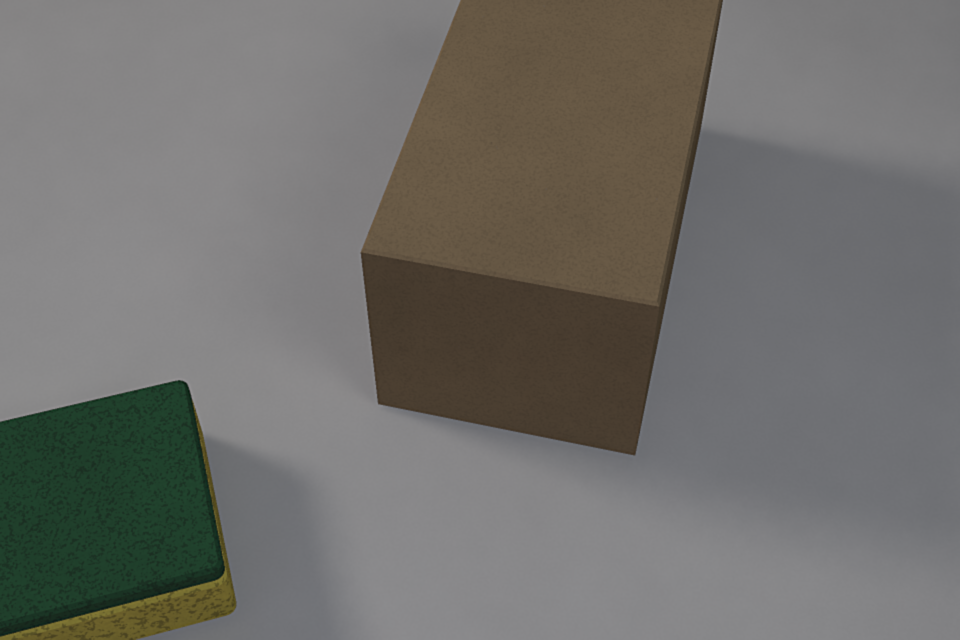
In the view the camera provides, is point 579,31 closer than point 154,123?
Yes

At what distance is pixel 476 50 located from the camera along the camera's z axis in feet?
1.228

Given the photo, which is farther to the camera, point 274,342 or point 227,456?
point 274,342

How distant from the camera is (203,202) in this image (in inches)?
16.98

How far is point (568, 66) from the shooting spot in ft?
1.213

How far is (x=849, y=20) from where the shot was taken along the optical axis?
19.16 inches

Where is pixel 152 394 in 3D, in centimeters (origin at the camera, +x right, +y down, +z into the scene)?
(-8.7, 2.0, 35.2)

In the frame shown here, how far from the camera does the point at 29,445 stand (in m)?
0.342

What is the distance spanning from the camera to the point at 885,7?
1.612 ft

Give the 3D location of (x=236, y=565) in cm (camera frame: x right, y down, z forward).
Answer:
(-6.4, 6.5, 35.0)

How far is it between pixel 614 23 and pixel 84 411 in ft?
0.600

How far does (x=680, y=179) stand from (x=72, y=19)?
0.856ft

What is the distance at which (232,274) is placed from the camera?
412mm

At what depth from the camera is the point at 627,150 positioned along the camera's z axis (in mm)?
349

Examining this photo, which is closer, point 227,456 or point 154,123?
point 227,456

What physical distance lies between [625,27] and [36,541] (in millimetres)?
212

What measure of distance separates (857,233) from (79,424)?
24.4 centimetres
